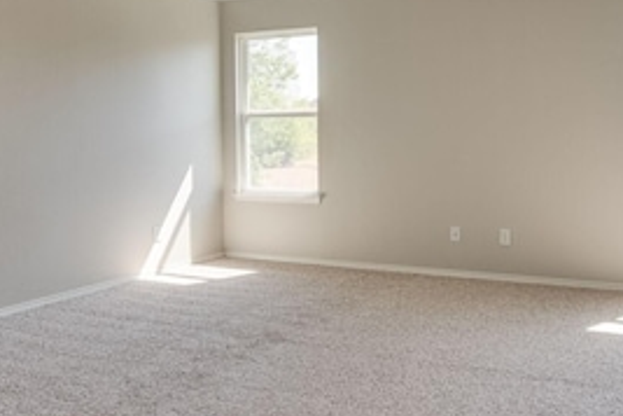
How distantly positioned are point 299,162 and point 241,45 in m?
1.25

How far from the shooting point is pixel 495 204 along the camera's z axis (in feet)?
17.5

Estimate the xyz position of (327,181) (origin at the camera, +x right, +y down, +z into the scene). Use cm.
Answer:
(17, -25, 614)

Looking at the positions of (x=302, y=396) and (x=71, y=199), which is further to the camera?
(x=71, y=199)

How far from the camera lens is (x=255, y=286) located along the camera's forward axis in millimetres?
5487

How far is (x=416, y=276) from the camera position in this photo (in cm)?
565

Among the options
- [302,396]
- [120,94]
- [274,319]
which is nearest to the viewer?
[302,396]

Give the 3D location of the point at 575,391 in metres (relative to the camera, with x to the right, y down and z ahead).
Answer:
(1.21, 0.82, 3.15)

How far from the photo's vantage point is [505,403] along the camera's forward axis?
308 centimetres

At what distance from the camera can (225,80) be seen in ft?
21.6

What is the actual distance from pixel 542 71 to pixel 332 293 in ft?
7.47

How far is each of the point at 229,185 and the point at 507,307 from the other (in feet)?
10.0

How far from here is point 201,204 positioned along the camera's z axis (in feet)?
21.4

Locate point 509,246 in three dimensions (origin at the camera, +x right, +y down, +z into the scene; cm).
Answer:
(156, 29, 534)

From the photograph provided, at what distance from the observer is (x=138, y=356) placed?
398cm

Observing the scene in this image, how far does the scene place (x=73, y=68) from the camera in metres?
5.23

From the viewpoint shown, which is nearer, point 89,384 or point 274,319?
point 89,384

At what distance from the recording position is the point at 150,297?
17.3 feet

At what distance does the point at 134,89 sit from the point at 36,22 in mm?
973

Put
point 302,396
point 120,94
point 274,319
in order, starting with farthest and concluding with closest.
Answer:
point 120,94 → point 274,319 → point 302,396

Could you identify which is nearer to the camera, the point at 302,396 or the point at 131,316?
the point at 302,396

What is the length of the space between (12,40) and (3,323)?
6.00 ft

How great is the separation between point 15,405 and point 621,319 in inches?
131
